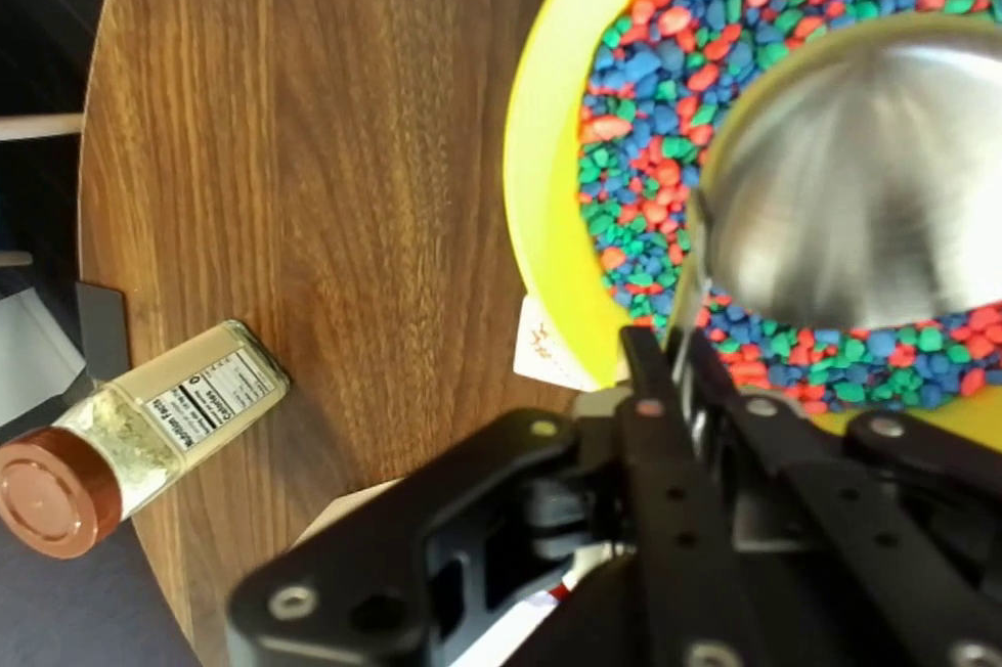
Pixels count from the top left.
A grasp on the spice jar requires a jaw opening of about 4.3cm.
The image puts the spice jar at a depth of 24.4cm.
